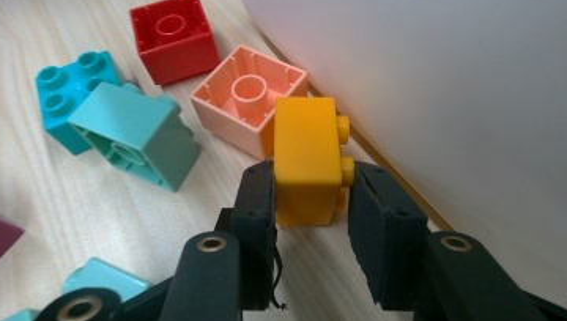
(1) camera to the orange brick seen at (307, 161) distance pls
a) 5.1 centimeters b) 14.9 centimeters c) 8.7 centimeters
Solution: c
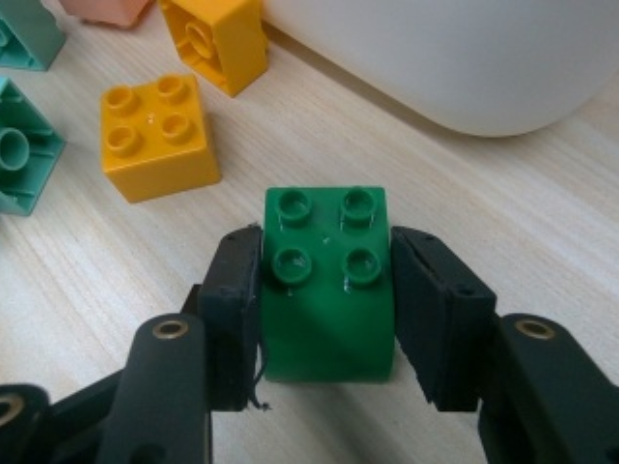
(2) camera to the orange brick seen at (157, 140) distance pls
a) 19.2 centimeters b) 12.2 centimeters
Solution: b
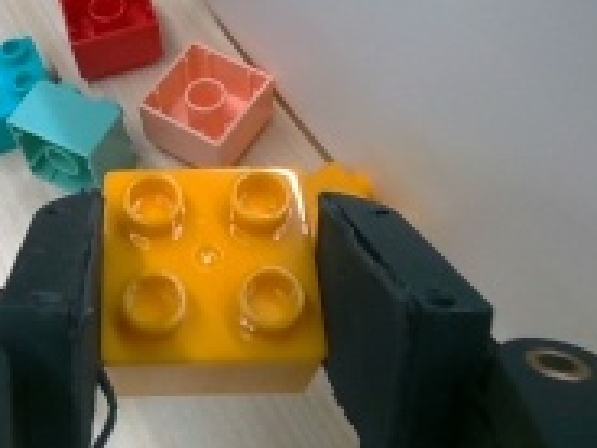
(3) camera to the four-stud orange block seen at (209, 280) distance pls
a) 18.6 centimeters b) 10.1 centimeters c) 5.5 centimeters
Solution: b
